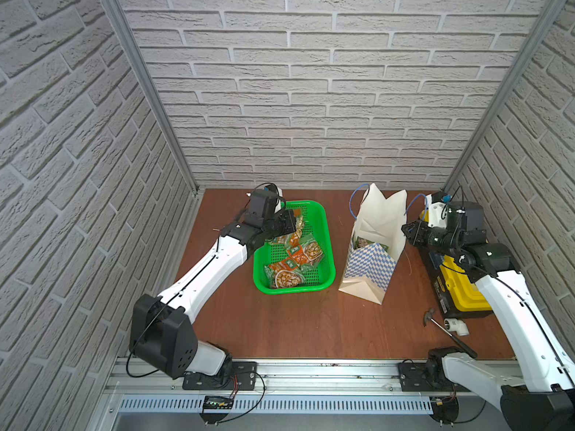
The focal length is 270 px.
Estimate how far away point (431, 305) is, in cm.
89.1
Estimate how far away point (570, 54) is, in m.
0.680
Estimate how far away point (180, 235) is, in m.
1.116
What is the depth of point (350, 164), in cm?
116.3
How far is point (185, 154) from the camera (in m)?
1.115
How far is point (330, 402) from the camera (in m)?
0.721
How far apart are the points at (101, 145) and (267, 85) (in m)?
0.520
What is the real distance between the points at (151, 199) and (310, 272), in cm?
62.0
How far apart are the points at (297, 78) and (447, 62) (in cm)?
48.4
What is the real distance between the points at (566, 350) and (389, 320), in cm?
44.3
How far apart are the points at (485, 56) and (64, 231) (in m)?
1.246
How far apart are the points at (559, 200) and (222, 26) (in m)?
1.048
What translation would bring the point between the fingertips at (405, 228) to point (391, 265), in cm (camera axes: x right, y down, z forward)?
-5.4, 9.8, -4.4
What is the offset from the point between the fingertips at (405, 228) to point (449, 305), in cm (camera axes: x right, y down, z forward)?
15.7, 24.0, 6.0
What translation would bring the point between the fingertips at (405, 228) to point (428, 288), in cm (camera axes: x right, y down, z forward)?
14.5, 21.8, 17.6
